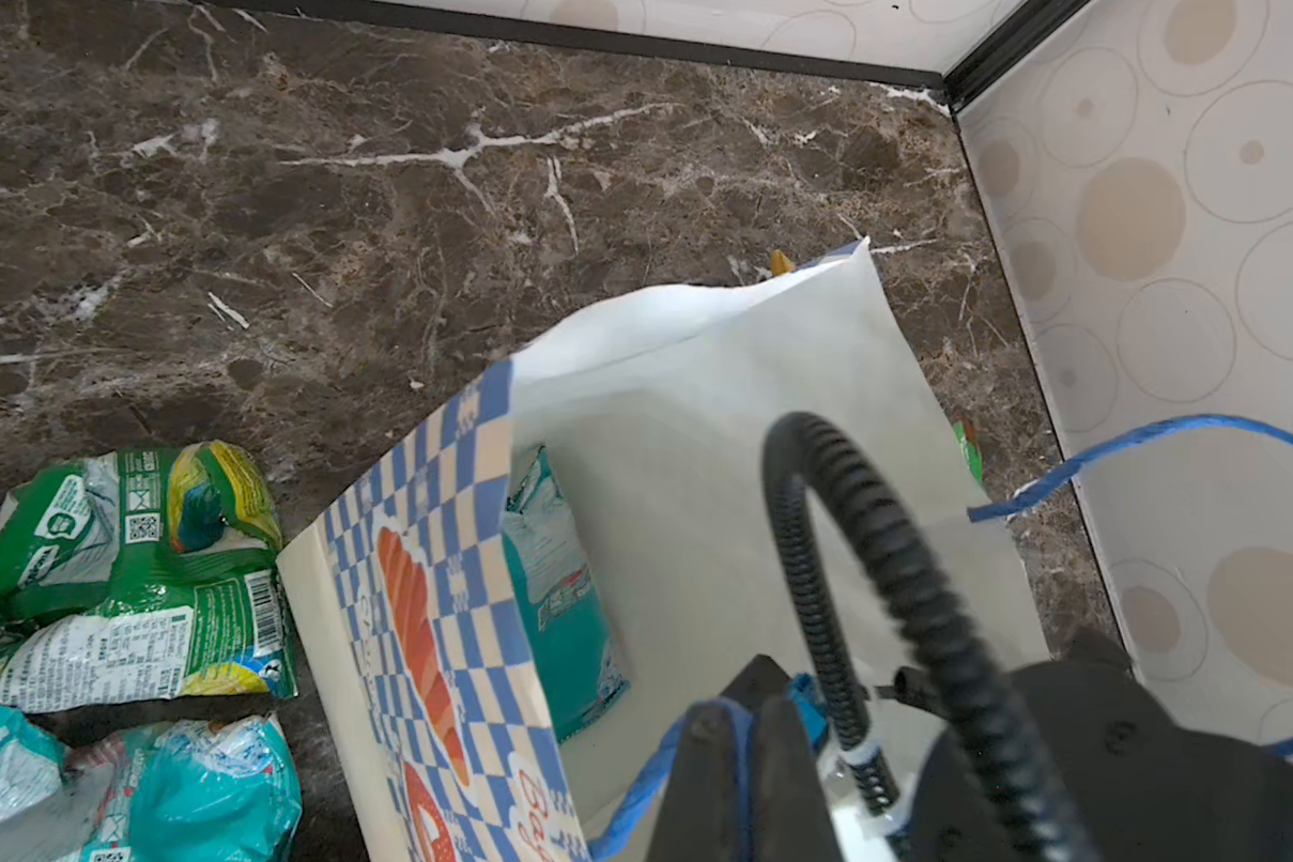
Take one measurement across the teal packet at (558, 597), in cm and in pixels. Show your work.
Physical size: about 13.6 cm
Endpoints: (523, 477), (595, 721)
Apparent size = sqrt((595 - 523)^2 + (721 - 477)^2) = 254 px
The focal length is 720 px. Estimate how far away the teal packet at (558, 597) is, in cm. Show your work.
Depth = focal length * physical size / apparent size = 720 * 13.6 / 254 = 38.6 cm
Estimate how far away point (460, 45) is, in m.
0.516
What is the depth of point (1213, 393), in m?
0.619
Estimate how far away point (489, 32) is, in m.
0.539
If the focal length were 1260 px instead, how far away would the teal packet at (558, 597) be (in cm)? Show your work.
Depth = focal length * physical size / apparent size = 1260 * 13.6 / 254 = 67.5 cm
